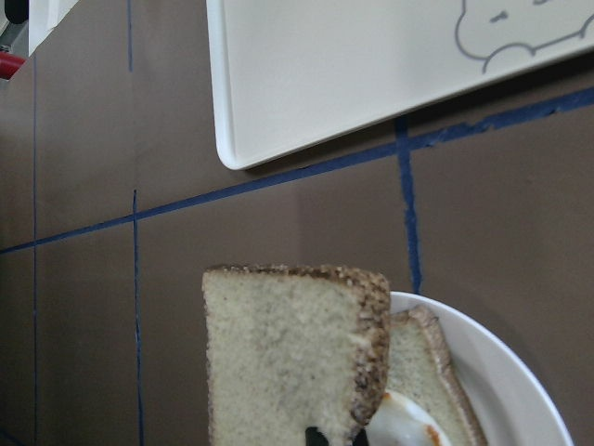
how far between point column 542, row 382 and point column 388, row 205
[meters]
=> 0.150m
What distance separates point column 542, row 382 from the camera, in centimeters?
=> 25.3cm
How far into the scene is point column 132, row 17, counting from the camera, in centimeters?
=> 61.2cm
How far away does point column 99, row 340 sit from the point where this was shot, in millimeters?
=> 646mm
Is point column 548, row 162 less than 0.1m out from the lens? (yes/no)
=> No
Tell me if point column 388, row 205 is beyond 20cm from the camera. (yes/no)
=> Yes
